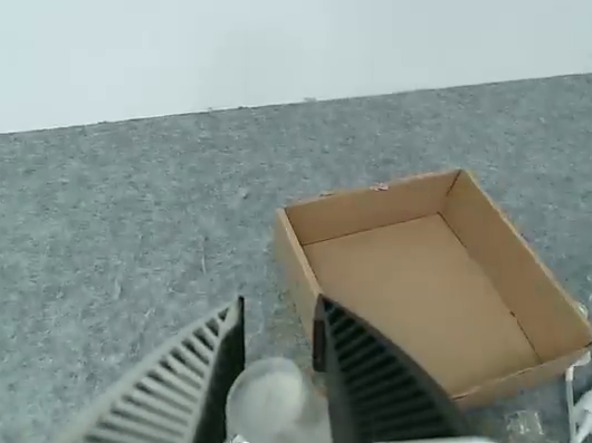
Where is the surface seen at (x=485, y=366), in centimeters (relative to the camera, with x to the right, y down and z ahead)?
(12.6, 9.6, 33.2)

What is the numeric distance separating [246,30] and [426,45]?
0.591 ft

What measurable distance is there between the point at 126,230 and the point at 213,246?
6.8 cm

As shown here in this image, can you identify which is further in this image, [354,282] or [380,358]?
[354,282]

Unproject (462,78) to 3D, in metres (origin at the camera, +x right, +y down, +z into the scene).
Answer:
(0.178, -0.153, 0.541)

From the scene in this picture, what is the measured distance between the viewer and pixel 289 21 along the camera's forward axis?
17.35 inches

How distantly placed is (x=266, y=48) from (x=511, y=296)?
0.956 ft

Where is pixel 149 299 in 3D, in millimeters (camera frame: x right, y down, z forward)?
(-101, 54, 348)

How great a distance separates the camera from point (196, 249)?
37.9cm

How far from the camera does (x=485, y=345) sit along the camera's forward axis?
34.2cm

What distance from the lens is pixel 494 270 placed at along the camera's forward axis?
0.368 m

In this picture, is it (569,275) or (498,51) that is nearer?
(569,275)

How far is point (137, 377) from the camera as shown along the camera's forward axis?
96 mm

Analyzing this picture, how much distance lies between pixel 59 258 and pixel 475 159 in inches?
14.29

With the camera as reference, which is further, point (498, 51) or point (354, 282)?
point (498, 51)

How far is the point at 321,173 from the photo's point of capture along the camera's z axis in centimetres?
44.3

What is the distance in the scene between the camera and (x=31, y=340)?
0.323 m

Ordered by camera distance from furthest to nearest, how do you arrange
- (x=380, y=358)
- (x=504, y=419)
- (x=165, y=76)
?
(x=165, y=76)
(x=504, y=419)
(x=380, y=358)

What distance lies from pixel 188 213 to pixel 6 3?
0.198 m

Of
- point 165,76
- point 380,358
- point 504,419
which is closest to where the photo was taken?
point 380,358

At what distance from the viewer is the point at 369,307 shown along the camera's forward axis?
35.5 centimetres

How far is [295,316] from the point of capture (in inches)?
13.65
